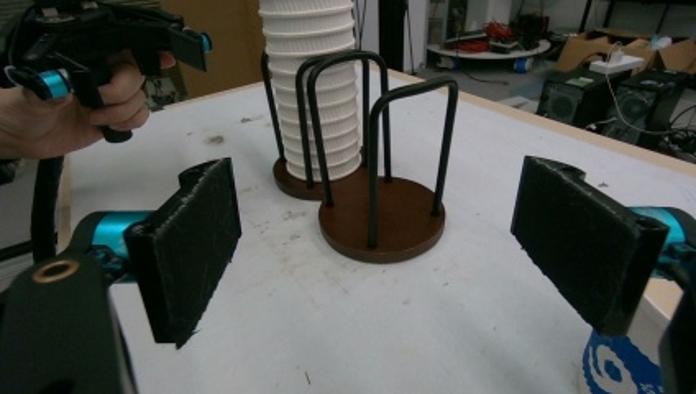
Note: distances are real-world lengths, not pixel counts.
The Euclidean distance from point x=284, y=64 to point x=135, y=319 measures 8.5 inches.
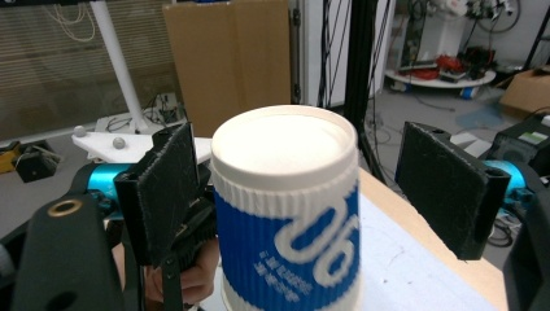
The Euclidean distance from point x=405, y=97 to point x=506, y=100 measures 28.3 inches.
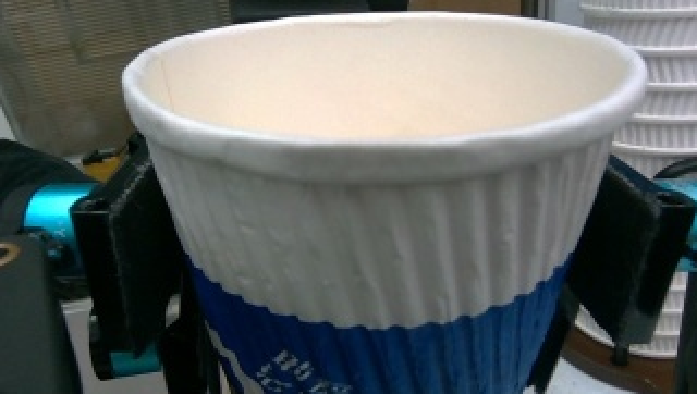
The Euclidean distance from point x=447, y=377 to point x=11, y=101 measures 107.2 inches.
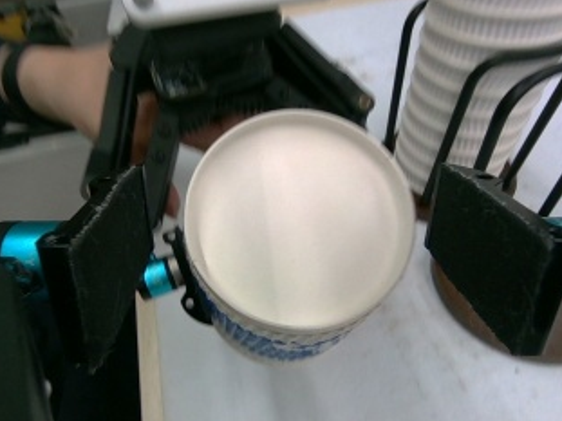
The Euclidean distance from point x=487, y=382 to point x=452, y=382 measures 0.7 inches.
